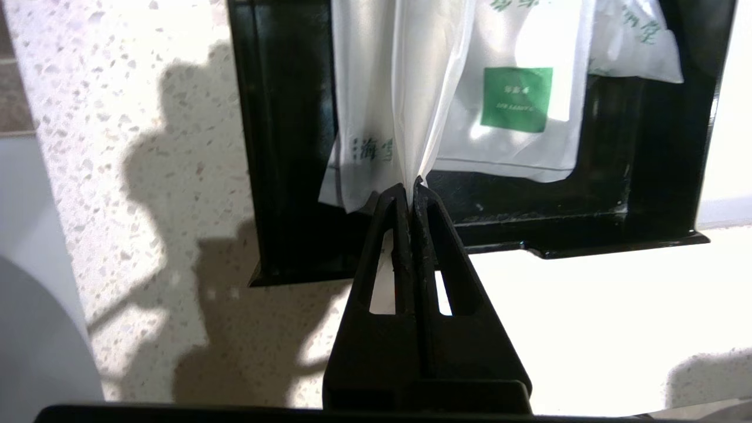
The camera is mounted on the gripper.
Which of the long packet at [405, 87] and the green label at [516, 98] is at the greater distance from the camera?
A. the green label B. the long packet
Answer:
A
